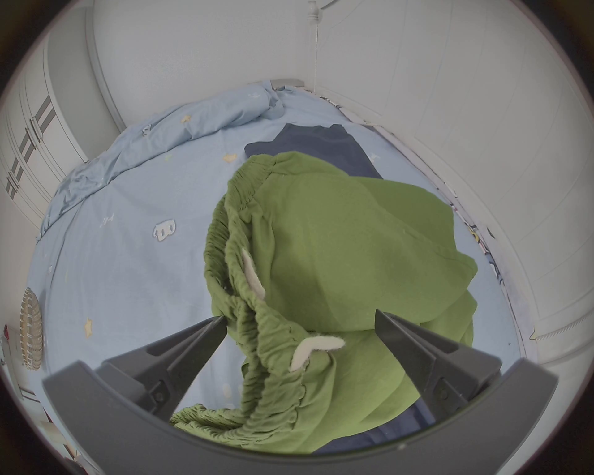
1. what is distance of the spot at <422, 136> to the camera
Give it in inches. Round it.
11
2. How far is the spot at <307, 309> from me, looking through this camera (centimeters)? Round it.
12
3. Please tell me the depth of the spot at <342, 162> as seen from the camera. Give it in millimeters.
274
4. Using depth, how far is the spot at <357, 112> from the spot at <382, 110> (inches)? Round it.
5
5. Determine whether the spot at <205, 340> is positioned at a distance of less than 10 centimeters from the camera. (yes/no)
yes
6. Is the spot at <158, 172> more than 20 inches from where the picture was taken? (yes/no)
no
